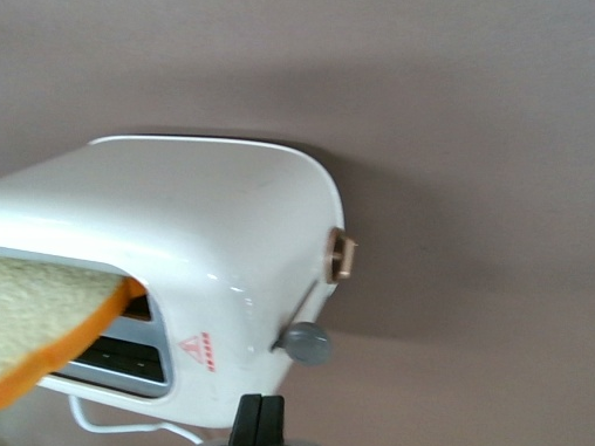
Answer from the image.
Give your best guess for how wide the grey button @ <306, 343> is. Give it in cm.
approximately 2.4 cm
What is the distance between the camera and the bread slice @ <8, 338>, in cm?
approximately 21.7 cm
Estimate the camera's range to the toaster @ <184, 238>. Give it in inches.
approximately 8.2 in
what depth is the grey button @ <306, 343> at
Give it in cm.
approximately 22.5 cm
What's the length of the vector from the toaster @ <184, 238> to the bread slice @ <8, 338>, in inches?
approximately 4.0 in
